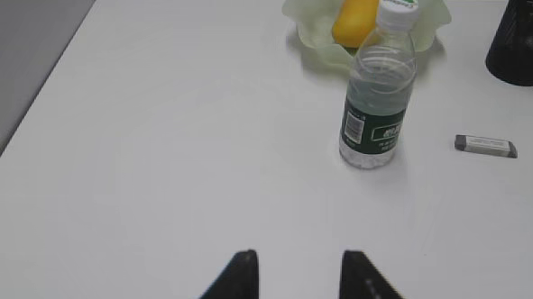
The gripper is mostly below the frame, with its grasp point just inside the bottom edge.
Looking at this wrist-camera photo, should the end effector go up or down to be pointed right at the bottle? up
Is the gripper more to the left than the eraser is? yes
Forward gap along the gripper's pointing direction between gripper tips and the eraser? 34.9 cm
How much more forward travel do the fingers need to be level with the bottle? 27.9 cm
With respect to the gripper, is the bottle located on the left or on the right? right
